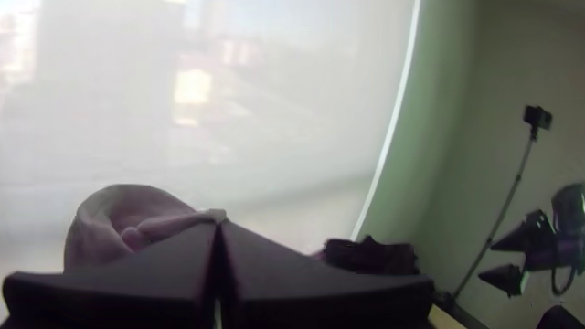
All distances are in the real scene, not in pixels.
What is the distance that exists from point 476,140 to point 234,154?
1.72 m

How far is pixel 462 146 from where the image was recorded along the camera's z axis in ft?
6.15

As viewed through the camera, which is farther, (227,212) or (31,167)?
(227,212)

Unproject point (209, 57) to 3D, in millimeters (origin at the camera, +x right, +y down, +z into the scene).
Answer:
(-161, -217, 593)

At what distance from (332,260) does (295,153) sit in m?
0.31

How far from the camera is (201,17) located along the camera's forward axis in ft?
1.79

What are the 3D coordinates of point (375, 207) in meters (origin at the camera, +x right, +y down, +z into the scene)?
(0.385, 0.197, 1.409)

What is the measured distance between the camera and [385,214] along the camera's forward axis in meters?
1.53

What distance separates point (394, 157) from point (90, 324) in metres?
1.39

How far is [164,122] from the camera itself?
582mm

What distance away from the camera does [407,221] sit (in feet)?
6.06

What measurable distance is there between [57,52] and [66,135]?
154mm

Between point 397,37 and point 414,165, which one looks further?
point 414,165

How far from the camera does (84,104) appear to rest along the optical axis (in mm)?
456

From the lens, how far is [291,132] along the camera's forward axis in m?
0.84

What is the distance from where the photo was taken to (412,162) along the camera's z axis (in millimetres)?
1511

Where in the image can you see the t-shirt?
[121,228]

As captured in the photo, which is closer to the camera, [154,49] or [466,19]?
[154,49]
